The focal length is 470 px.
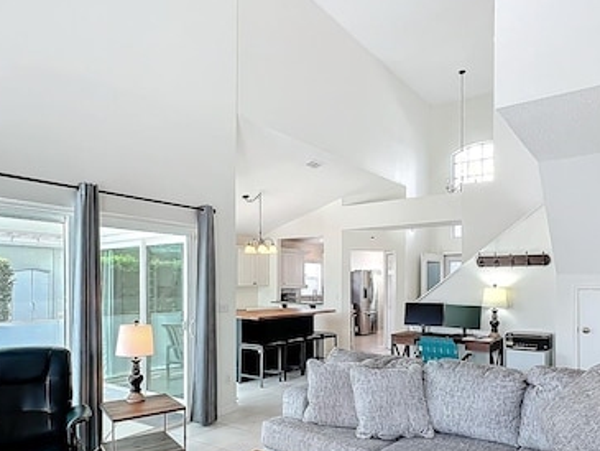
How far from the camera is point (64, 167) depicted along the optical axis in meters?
3.78

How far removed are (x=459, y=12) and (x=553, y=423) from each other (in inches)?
228

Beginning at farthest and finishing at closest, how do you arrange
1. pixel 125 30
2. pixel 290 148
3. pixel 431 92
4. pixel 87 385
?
1. pixel 431 92
2. pixel 290 148
3. pixel 125 30
4. pixel 87 385

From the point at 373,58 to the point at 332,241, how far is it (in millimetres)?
3053

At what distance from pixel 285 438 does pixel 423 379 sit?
0.97m

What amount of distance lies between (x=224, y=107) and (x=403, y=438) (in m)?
3.72

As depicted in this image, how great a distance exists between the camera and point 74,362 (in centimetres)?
353

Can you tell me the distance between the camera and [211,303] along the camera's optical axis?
4.62m

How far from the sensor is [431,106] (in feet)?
32.2

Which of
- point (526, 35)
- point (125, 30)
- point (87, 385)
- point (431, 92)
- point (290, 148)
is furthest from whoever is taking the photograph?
point (431, 92)

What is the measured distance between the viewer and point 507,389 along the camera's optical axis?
2.59 metres

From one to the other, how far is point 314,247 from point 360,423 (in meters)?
7.46

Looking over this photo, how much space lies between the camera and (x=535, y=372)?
267cm

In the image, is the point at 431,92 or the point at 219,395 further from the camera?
the point at 431,92

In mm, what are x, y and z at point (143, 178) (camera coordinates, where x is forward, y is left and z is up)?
(4325, 1392, 385)

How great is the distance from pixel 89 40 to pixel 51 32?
0.95 ft

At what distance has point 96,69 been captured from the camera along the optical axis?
4046mm

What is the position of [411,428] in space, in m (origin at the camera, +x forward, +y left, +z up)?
(2.67, -0.68, -1.24)

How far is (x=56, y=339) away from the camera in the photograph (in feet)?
12.2

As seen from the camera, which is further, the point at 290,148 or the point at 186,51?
the point at 290,148

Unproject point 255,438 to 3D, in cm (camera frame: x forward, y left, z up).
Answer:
(404, 40, -195)

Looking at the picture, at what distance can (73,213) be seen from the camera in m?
3.77

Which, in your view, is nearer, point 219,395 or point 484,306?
point 219,395
